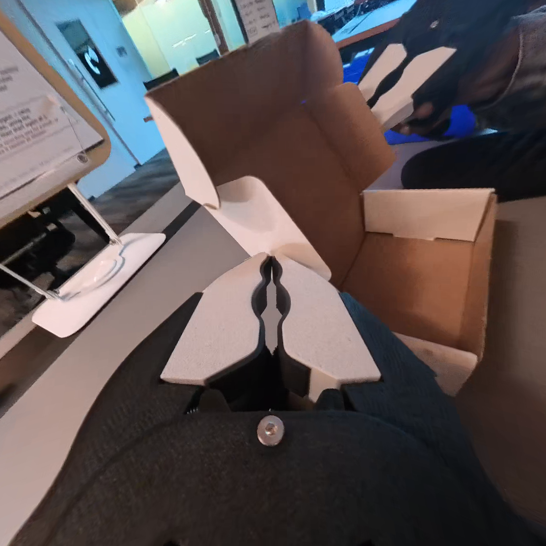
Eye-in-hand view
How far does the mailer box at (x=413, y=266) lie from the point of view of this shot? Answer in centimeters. 22.1 centimeters
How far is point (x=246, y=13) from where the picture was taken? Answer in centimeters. 120.7 centimeters
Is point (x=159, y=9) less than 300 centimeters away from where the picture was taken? No
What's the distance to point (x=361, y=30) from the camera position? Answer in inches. 51.3 inches
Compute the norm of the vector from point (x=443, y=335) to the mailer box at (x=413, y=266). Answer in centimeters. 7.2 centimeters
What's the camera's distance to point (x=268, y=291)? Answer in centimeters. 26.4 centimeters
